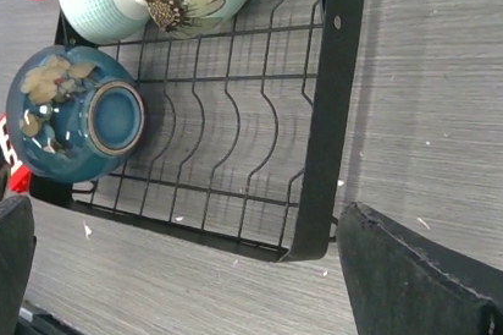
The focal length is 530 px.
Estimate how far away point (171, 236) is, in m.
0.468
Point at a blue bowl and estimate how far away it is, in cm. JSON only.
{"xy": [73, 97], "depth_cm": 40.8}
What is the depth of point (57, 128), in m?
0.409
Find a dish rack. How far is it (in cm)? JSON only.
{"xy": [246, 86], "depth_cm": 43.7}
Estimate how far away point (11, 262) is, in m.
0.130
